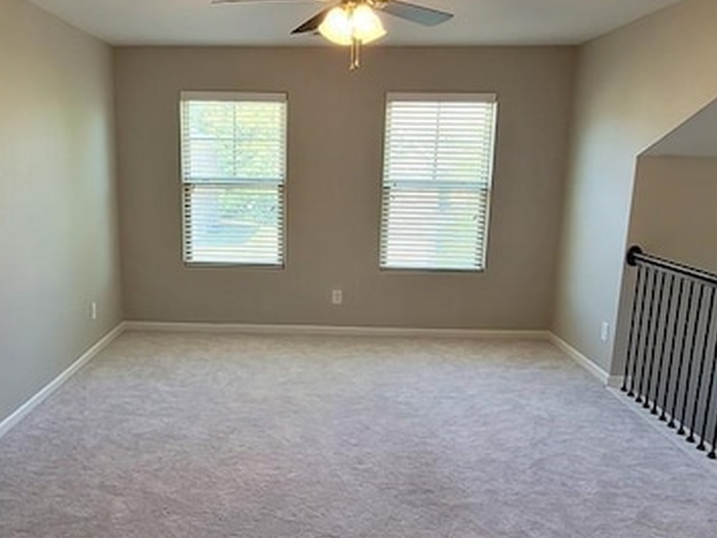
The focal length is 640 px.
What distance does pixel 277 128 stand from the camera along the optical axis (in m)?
5.17

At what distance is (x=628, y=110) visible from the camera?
14.4 feet

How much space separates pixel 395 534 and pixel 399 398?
1541mm

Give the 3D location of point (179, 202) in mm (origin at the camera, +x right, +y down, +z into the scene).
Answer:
(-1515, -560, 5204)

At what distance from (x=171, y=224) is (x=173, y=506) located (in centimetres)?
305

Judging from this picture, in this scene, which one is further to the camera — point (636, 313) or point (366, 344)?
point (366, 344)

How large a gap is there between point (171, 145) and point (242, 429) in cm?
268

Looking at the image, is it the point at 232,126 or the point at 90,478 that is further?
the point at 232,126

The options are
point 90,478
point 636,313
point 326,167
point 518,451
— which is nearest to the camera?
point 90,478

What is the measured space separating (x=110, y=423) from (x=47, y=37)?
235cm

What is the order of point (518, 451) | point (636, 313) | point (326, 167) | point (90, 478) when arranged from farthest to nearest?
1. point (326, 167)
2. point (636, 313)
3. point (518, 451)
4. point (90, 478)

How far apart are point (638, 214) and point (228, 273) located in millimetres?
3066

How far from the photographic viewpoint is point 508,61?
5194mm

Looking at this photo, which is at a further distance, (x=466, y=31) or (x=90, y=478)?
(x=466, y=31)

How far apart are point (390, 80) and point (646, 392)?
2899mm

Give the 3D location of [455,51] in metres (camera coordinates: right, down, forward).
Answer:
(0.72, -1.68, 5.15)

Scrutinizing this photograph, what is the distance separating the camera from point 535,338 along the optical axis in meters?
5.57

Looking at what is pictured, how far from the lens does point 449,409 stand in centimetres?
396

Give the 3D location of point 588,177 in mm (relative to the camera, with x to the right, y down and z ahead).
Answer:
(1642, -660, 4956)

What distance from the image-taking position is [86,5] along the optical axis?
3531 millimetres

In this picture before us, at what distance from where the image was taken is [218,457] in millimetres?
3121

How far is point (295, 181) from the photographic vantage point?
5.24m

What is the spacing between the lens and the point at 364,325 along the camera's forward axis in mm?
5498
